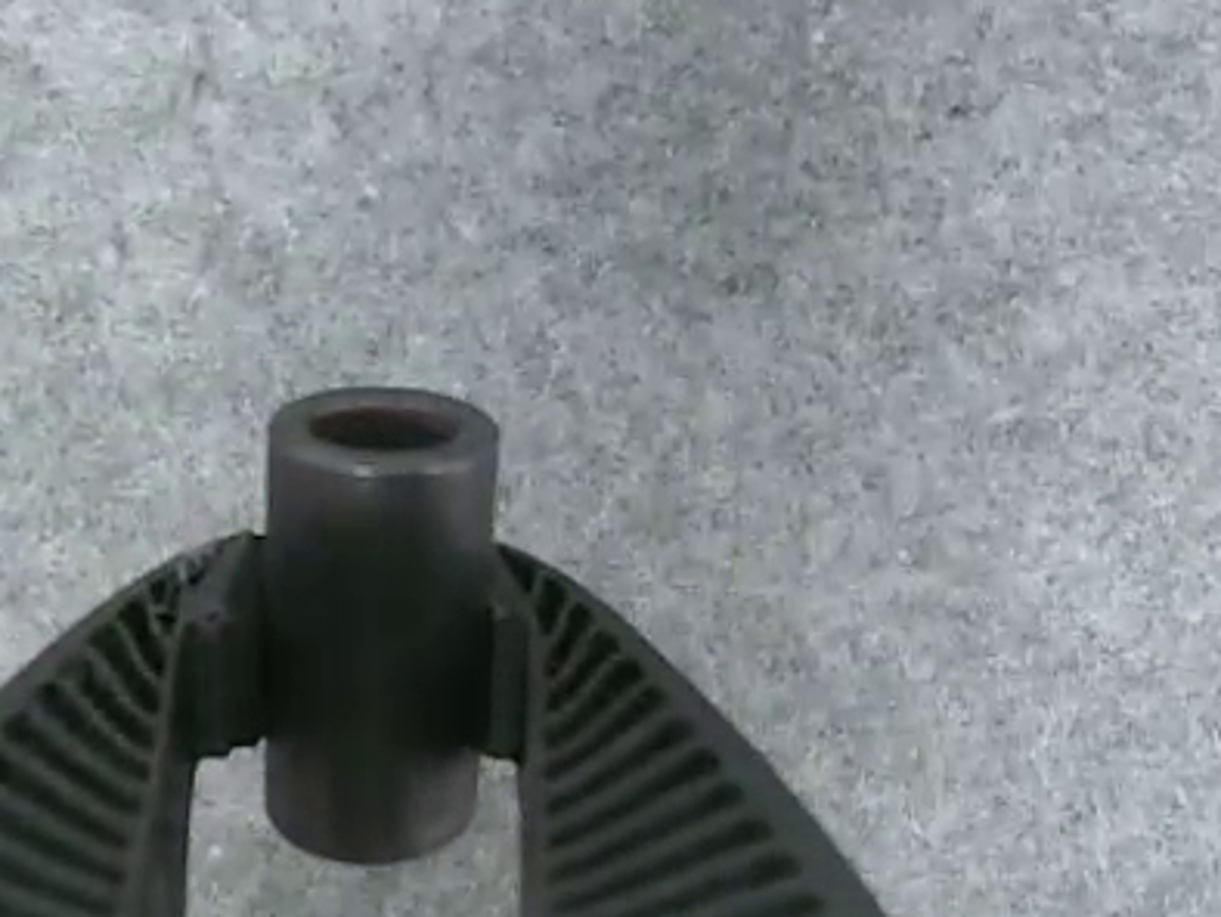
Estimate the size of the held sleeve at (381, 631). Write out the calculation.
True size ≈ 4.4 cm
Opposite edges: (381, 388), (381, 862)
Size in the image = 862 − 388 = 474 px
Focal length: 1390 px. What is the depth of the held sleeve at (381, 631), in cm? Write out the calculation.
Distance from the camera = focal length × true size ÷ size in the image = 1390 × 4.4 ÷ 474 = 12.9 cm
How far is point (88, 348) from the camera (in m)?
0.256
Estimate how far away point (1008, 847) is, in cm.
26.2
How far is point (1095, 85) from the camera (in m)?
0.272
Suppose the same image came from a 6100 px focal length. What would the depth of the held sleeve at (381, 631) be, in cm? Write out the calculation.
Distance from the camera = focal length × true size ÷ size in the image = 6100 × 4.4 ÷ 474 = 56.6 cm
